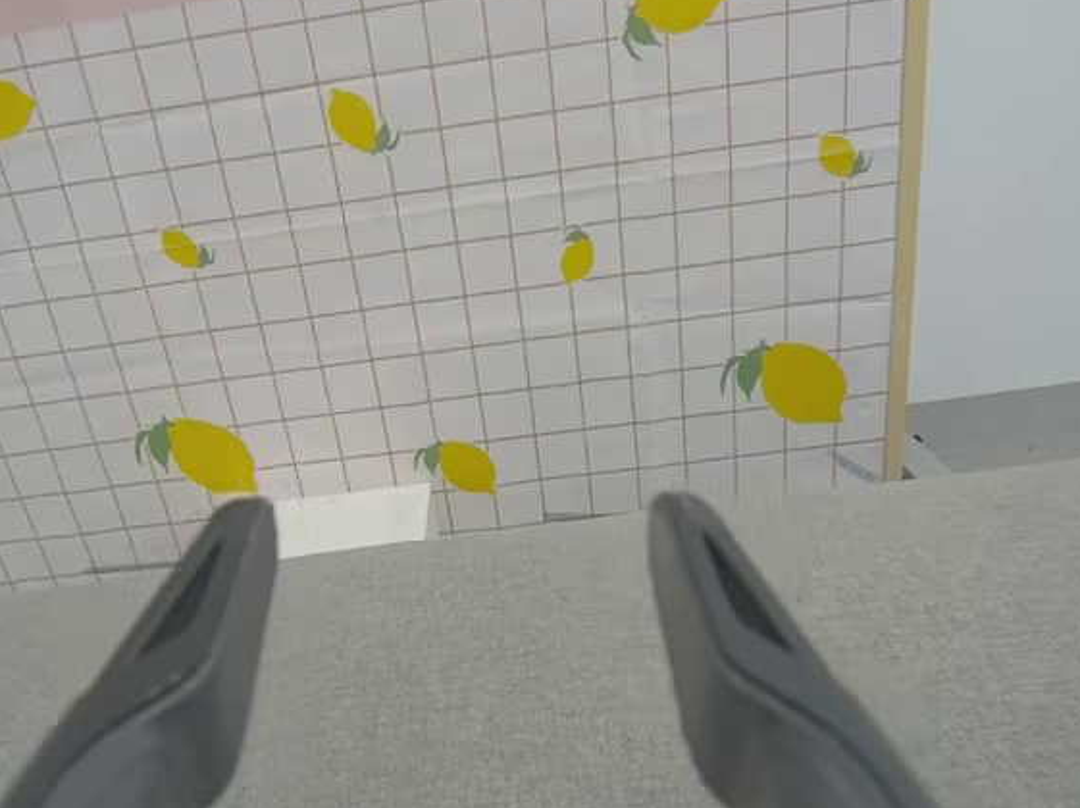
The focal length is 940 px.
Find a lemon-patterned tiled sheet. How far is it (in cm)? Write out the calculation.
Position in the image: (432, 222)
Opposite edges: (211, 2), (280, 495)
Size in pixels = √((280 - 211)² + (495 - 2)²) = 498 px
Physical size ≈ 46.0 cm
Distance from the camera = focal length × physical size / size in pixels = 940 × 46.0 / 498 = 86.8 cm
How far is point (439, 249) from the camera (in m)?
0.858
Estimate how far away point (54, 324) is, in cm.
90.3
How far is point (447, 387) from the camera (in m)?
0.918
